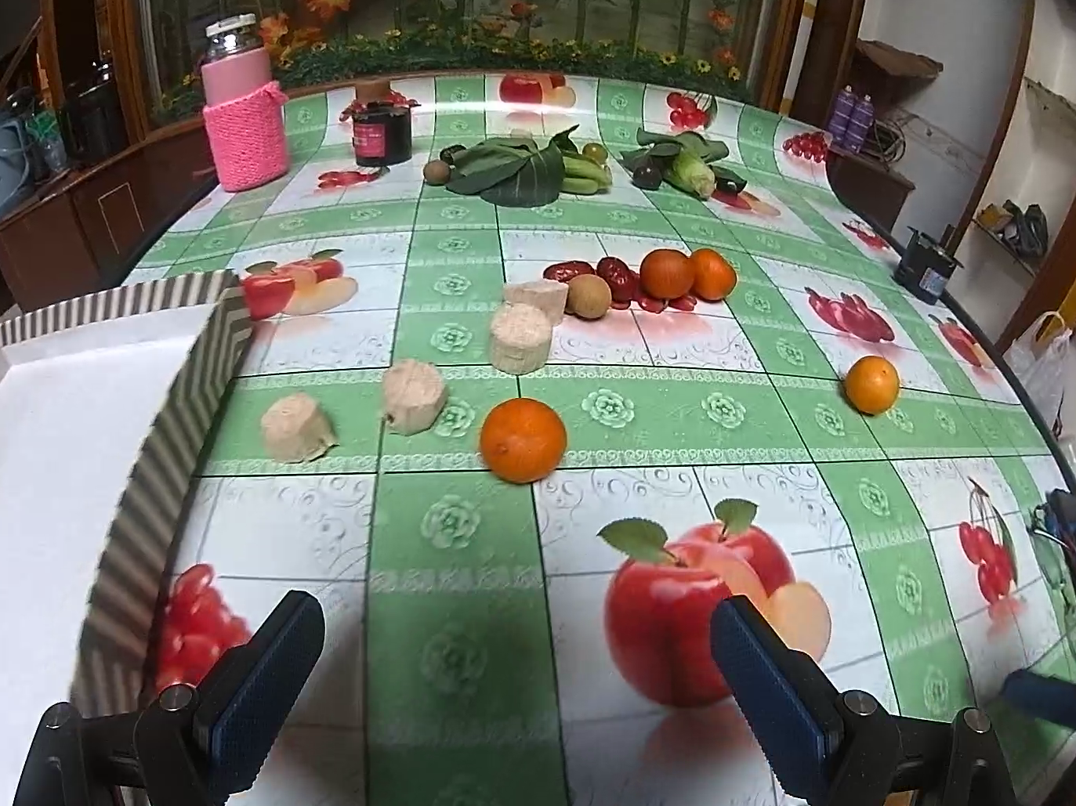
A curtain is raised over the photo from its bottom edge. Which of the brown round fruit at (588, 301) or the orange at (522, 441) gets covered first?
the orange
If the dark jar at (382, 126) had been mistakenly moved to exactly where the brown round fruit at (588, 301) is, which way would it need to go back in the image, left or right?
left
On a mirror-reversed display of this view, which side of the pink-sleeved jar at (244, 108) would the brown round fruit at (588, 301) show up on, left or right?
left
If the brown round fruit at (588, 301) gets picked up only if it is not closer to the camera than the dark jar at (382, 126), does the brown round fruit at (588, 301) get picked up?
no
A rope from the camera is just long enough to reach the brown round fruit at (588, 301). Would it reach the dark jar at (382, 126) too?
no
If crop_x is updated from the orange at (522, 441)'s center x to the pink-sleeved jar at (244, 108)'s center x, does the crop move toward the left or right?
left
